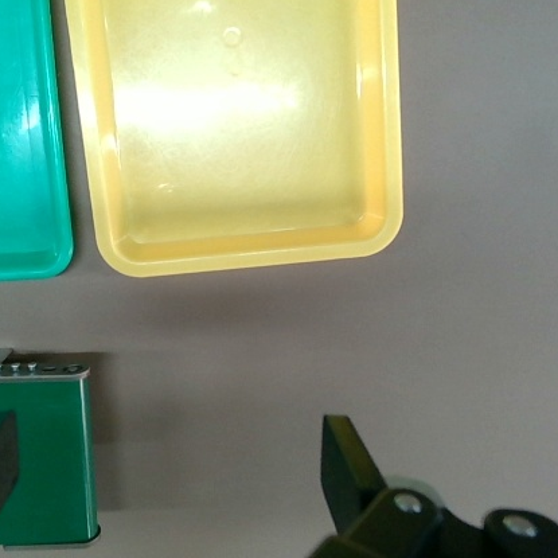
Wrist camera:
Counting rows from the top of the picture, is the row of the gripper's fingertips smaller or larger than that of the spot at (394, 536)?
Smaller.
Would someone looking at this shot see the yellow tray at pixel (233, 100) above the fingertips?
Yes.
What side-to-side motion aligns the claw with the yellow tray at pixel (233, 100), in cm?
Right: 3.5 cm.
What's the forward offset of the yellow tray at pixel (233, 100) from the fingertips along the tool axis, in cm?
30.7 cm.
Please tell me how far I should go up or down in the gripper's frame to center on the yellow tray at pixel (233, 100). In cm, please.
Up: 14.5 cm.
